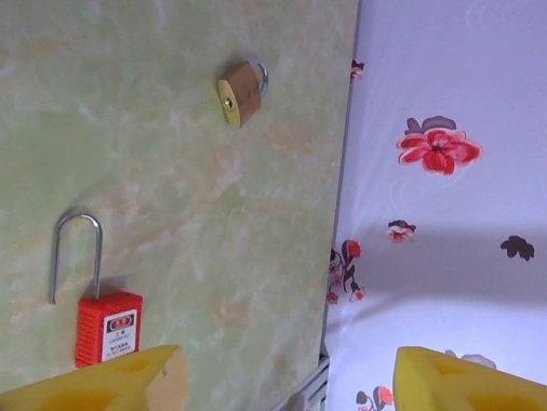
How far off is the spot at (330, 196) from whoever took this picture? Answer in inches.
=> 25.2in
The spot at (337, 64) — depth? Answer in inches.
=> 23.6in
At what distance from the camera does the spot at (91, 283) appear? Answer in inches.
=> 11.3in
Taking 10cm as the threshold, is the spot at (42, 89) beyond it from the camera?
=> Yes
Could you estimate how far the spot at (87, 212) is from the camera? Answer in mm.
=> 278mm
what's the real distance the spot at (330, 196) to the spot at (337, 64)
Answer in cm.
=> 19.0cm
